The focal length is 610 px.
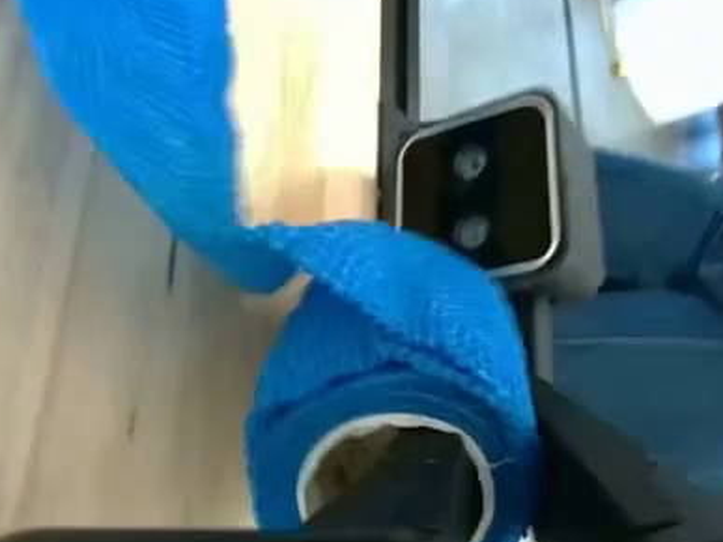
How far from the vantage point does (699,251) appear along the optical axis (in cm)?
58.3

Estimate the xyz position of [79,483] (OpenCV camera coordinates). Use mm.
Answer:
(-45, 34, 99)

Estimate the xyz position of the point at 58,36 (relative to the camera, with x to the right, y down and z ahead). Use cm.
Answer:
(-4.7, -3.7, 10.2)

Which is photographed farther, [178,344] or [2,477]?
[178,344]

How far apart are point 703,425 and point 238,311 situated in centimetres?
53.0

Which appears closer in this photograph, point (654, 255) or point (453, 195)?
point (453, 195)

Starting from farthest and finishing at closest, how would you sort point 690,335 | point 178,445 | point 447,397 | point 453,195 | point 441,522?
1. point 690,335
2. point 453,195
3. point 178,445
4. point 447,397
5. point 441,522

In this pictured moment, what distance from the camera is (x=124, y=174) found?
0.349 feet

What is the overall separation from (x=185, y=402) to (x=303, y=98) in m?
0.081

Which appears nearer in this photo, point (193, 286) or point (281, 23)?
point (193, 286)

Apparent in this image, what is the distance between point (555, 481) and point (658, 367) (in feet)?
1.716

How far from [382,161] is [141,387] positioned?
91mm

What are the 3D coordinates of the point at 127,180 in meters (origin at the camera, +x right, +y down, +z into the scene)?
(-0.039, -0.015, 0.106)

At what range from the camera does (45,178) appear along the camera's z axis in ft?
0.346

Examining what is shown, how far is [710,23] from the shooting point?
2244 mm

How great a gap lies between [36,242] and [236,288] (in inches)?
1.51

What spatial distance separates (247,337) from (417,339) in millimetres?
55

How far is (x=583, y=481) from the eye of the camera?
65 millimetres

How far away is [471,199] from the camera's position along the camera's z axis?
14.2 centimetres

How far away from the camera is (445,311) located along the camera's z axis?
8.9 cm

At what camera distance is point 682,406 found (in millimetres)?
519

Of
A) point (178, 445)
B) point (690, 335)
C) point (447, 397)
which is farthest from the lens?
point (690, 335)

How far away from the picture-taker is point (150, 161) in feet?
0.346
